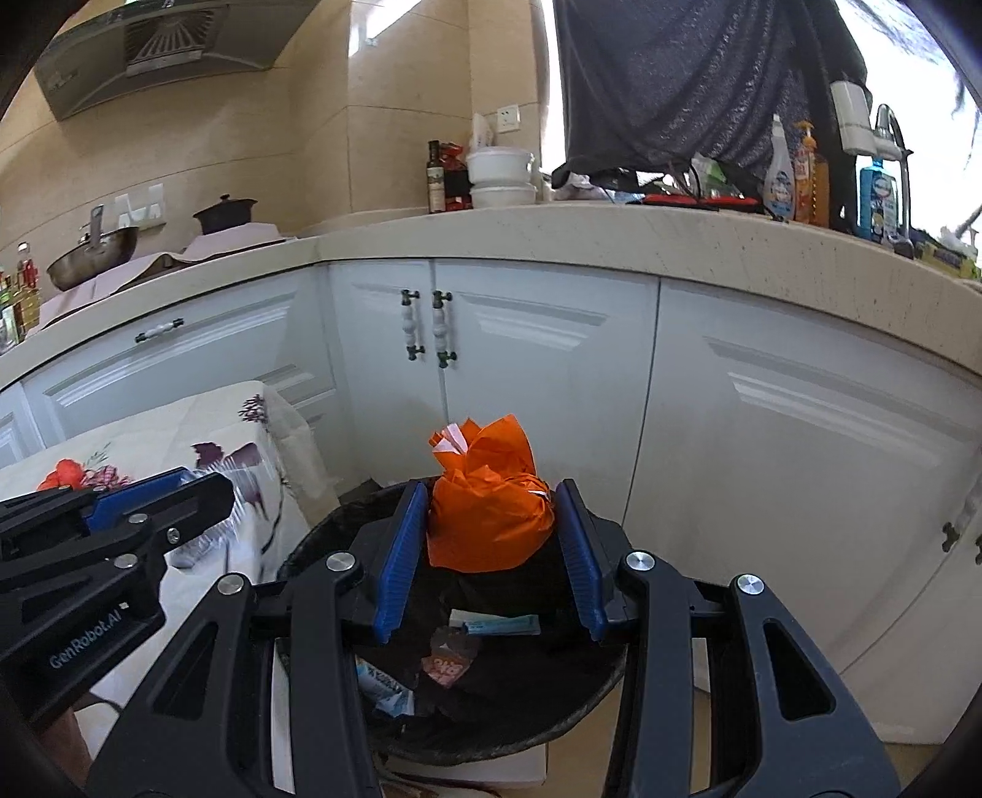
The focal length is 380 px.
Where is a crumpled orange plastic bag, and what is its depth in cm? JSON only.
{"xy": [485, 510], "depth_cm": 10.4}
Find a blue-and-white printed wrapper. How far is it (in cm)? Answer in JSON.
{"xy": [384, 682], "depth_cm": 24.3}
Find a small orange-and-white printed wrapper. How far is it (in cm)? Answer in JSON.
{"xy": [445, 663], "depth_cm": 29.8}
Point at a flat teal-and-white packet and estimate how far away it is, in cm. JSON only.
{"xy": [498, 625], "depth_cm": 33.3}
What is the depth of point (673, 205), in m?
0.535
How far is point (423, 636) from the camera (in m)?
0.323
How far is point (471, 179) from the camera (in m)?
0.900
